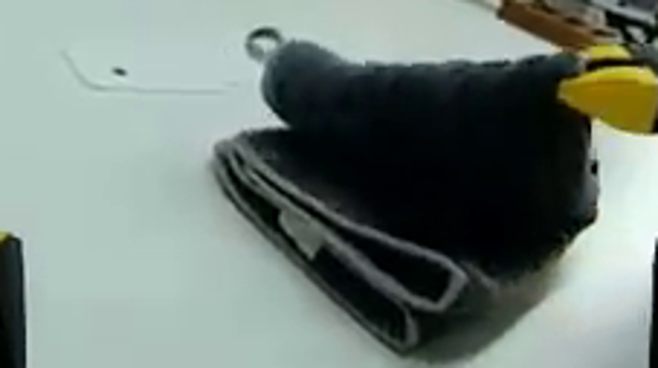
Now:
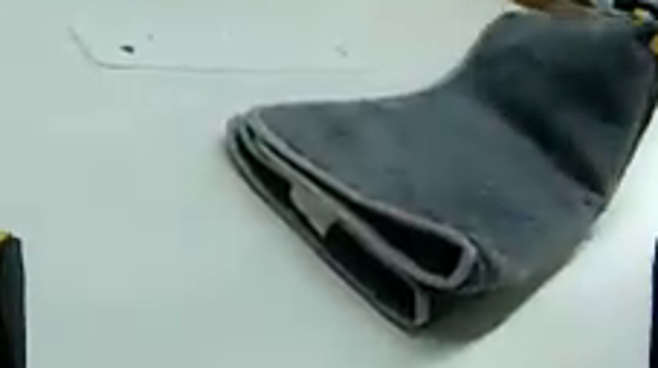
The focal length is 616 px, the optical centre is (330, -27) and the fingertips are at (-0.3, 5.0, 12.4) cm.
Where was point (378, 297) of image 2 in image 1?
[368, 318]
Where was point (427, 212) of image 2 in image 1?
[414, 237]
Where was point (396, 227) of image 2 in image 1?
[383, 252]
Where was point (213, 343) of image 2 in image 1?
[203, 361]
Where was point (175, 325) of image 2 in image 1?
[165, 343]
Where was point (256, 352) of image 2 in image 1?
out of view
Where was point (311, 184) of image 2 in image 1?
[299, 208]
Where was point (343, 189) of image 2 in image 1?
[330, 214]
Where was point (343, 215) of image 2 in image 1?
[331, 239]
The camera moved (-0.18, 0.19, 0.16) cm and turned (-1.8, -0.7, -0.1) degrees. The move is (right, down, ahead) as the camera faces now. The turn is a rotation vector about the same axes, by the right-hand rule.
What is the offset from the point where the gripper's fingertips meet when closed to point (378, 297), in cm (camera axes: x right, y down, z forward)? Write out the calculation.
Same point in image 1: (368, 318)
Lens distortion: too large to triangulate
Depth by eye ~ 23.4 cm
Right of the camera ~ 2.0 cm
Down from the camera ~ 13.7 cm
Offset = (right, down, depth) - fingertips = (2.0, 13.7, 23.4) - (-0.3, 5.0, 12.4) = (2.3, 8.7, 11.0) cm
Between the fingers? no
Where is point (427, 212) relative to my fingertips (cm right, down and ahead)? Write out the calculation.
Same point in image 1: (414, 237)
Lens distortion: too large to triangulate
Depth by eye ~ 27.5 cm
Right of the camera ~ 4.6 cm
Down from the camera ~ 11.4 cm
Offset = (right, down, depth) - fingertips = (4.6, 11.4, 27.5) - (-0.3, 5.0, 12.4) = (4.9, 6.4, 15.1) cm
Between the fingers? no
